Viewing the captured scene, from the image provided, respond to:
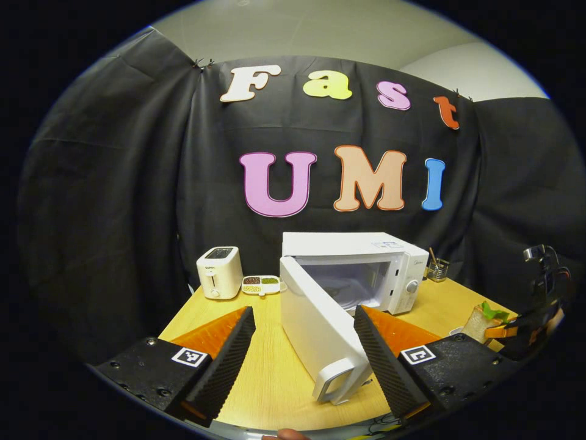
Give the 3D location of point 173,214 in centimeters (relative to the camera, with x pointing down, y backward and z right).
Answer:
(-2.9, -74.3, -52.8)

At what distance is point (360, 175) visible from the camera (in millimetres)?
769

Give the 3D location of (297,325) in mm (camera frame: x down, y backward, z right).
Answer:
(231, -327, 7)

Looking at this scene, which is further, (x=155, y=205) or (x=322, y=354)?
(x=155, y=205)

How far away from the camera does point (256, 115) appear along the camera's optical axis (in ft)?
2.421

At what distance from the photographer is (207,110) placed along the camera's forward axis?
70.8cm

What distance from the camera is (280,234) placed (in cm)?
81.5

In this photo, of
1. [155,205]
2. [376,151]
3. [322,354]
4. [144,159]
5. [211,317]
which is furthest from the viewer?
[376,151]

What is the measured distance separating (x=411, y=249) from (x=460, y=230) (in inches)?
27.59

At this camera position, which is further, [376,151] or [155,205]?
[376,151]

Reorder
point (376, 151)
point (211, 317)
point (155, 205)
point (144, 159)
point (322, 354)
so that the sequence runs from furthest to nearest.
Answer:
point (376, 151) > point (155, 205) > point (144, 159) > point (211, 317) > point (322, 354)

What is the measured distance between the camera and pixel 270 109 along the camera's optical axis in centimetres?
73.4

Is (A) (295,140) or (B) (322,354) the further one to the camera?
(A) (295,140)

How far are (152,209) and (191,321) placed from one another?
1.666 feet

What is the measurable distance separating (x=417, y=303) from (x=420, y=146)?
799mm

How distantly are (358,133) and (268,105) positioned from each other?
1.401 feet

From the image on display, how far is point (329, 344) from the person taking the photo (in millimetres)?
200

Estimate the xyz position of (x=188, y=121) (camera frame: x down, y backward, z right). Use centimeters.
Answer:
(-51.9, -70.8, -48.9)

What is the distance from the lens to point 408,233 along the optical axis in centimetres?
81.7

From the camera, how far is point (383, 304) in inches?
19.73

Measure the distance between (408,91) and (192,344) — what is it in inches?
49.61

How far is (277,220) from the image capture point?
0.805 metres

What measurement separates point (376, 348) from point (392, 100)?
3.597ft
